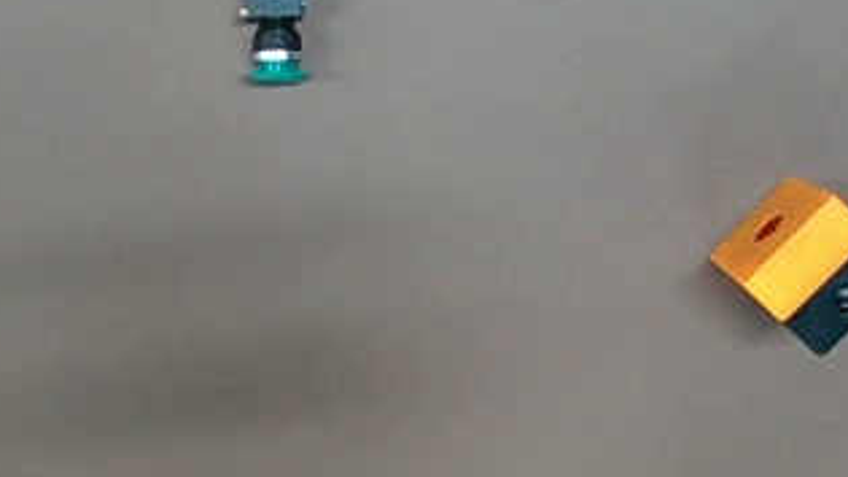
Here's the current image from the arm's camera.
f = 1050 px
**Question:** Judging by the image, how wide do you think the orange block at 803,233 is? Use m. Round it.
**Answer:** 0.07 meters

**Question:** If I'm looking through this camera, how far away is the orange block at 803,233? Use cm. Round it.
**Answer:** 58 centimeters

